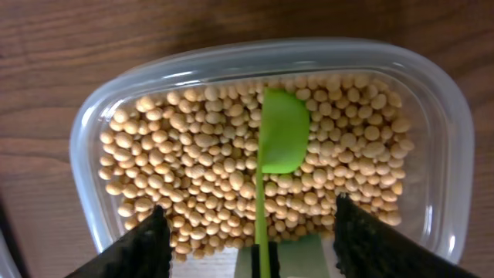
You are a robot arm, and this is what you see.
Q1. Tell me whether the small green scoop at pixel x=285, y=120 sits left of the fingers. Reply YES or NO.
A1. NO.

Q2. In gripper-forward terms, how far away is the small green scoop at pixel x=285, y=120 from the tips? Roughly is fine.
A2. Moving straight along its axis, the tool tip reaches the level of the small green scoop at pixel x=285, y=120 after 4 cm.

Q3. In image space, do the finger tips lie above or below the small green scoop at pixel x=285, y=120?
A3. The finger tips appear below the small green scoop at pixel x=285, y=120 in the image.

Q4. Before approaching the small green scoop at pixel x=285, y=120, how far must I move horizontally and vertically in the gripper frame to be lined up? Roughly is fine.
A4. The sideways and vertical offset from the gripper's axis to the small green scoop at pixel x=285, y=120 is 2 cm to the right and 3 cm up.

